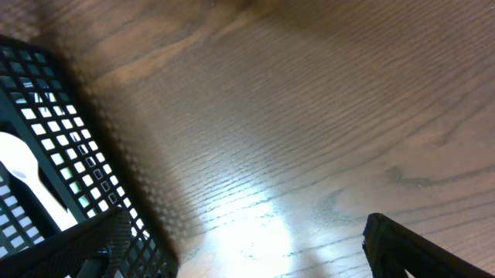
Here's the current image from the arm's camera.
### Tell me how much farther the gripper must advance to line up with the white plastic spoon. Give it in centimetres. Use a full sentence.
The axial distance from the jaws to the white plastic spoon is 14.1 cm.

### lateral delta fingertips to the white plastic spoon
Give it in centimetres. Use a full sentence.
To line the gripper up with the white plastic spoon, it needs to move 22.5 cm left.

